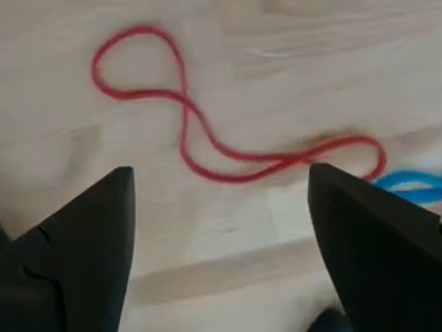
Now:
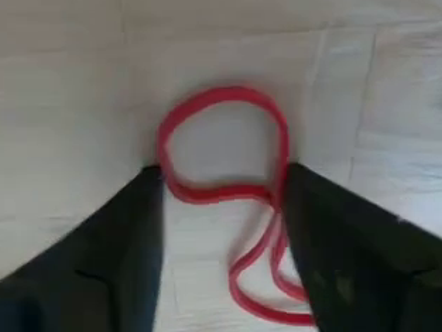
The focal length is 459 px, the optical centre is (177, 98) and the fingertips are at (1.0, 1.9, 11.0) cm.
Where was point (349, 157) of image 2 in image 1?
[224, 55]
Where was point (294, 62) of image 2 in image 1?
[167, 3]
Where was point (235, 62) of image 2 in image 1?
[132, 11]
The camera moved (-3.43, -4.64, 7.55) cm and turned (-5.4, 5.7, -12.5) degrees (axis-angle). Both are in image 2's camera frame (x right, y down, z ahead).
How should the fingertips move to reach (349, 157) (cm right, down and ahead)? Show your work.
Same point in image 1: (224, 55)
Lens distortion: small
Without the rotation = (224, 55) rotated by (5.4, -5.7, 12.5) degrees = (192, 18)
Shift in x = 192 − 349 = -157 px
Pixels from centre = 192 − 177 = 15 px
Depth = (focal length × move right − pixels from centre × move ahead) ÷ shift = (459 × (-3.43) − 15 × 7.55) ÷ (-157) = (-1574.37 − 113.25) ÷ (-157) = -1687.62 ÷ (-157) = 10.7 cm
Right of the camera = (x − centre x) × depth ÷ focal length = (349 − 177) × 10.7 ÷ 459 = 4.0 cm
Down from the camera = (y − centre y) × depth ÷ focal length = (157 − 98) × 10.7 ÷ 459 = 1.4 cm
From the fingertips = (right, down, depth) − fingertips = (4.0, 1.4, 10.7) − (1.0, 1.9, 11.0) = (3.0, -0.5, -0.3) cm
Between the fingers? maybe
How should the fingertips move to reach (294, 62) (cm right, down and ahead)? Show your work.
Same point in image 1: (167, 3)
Lens distortion: small
Without the rotation = (167, 3) rotated by (5.4, -5.7, 12.5) degrees = (147, -48)
Shift in x = 147 − 294 = -147 px
Pixels from centre = 147 − 177 = -30 px
Depth = (focal length × move right − pixels from centre × move ahead) ÷ shift = (459 × (-3.43) − (-30) × 7.55) ÷ (-147) = (-1574.37 − (-226.5)) ÷ (-147) = -1347.87 ÷ (-147) = 9.2 cm
Right of the camera = (x − centre x) × depth ÷ focal length = (294 − 177) × 9.2 ÷ 459 = 2.3 cm
Down from the camera = (y − centre y) × depth ÷ focal length = (62 − 98) × 9.2 ÷ 459 = -0.7 cm
From the fingertips = (right, down, depth) − fingertips = (2.3, -0.7, 9.2) − (1.0, 1.9, 11.0) = (1.3, -2.6, -1.8) cm
Between the fingers? no
